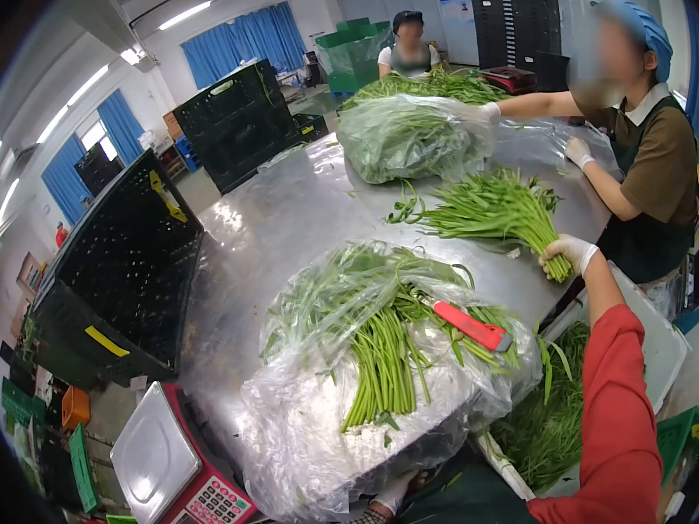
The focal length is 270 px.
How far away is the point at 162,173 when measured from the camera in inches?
28.29

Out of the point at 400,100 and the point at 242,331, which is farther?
the point at 400,100

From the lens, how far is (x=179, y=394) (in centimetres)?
43.6

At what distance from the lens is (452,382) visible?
13.97 inches

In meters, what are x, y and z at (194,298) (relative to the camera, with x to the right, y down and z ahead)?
(-0.456, 0.104, 0.685)

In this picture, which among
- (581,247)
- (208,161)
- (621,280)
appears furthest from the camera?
(208,161)

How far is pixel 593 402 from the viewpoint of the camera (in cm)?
16.6

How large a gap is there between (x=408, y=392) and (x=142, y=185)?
103.6 cm

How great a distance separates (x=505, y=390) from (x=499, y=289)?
0.631ft

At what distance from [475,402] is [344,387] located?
211 mm

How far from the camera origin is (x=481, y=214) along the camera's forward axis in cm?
50.7

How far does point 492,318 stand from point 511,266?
0.436 ft

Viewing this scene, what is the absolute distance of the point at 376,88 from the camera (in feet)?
2.715

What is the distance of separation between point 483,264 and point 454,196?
19.9cm

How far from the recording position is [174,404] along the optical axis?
1.242 ft

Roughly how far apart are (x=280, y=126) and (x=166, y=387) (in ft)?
4.636

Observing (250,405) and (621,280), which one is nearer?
(250,405)

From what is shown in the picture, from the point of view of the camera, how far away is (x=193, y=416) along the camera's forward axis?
0.431 m

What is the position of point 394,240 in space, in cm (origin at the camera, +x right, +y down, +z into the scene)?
(9.8, -4.7, 57.9)

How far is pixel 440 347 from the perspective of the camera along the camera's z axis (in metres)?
0.386

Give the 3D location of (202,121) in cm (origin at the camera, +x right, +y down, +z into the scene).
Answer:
(-81.0, -74.7, 113.8)

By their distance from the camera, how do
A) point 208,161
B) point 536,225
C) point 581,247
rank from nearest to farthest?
point 581,247 < point 536,225 < point 208,161

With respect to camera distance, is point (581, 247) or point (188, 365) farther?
point (188, 365)
